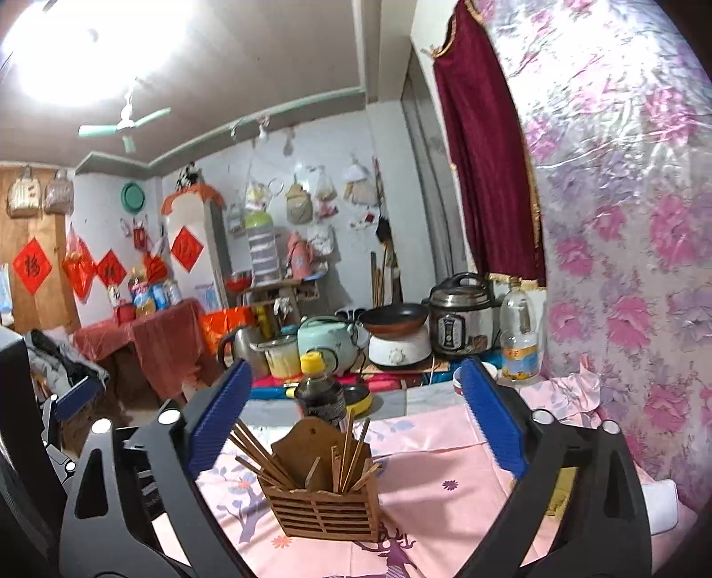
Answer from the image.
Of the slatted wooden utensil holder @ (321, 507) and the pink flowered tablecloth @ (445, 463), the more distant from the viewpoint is the pink flowered tablecloth.
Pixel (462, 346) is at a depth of 0.86 meters.
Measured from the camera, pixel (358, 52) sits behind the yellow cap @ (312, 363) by 0.95 meters.
